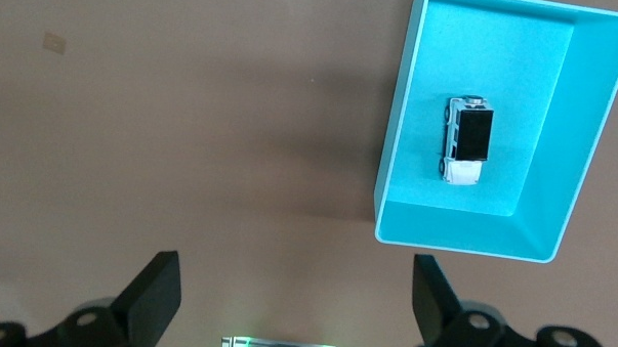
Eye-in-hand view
Query: sideways move needed to align with the bin @ (401, 119)?
Result: Right by 3.9 inches
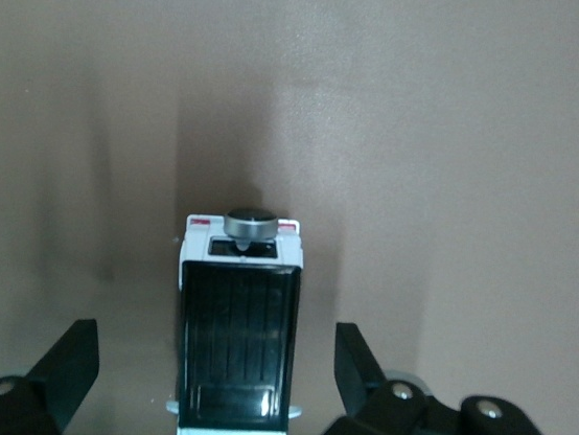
Query: sideways move needed to align with the white jeep toy @ (238, 336)?
Result: Right by 0.3 inches
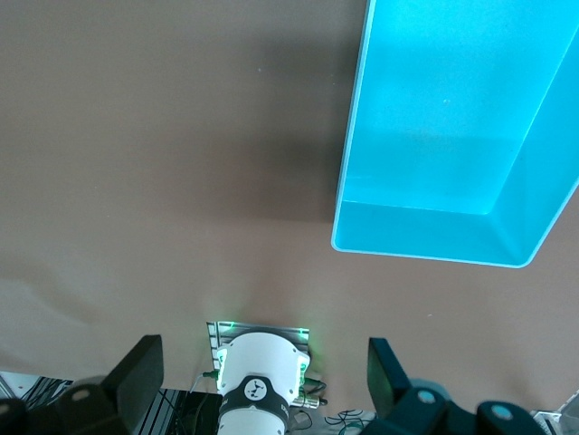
Query: sideways move needed to align with the bin @ (362, 136)?
Result: Right by 4.1 inches
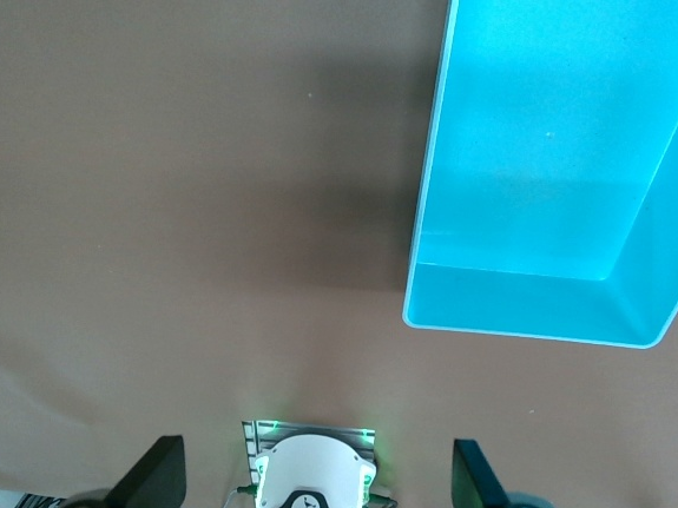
Query: sideways move needed to align with the bin @ (528, 315)?
Result: Right by 7.3 inches
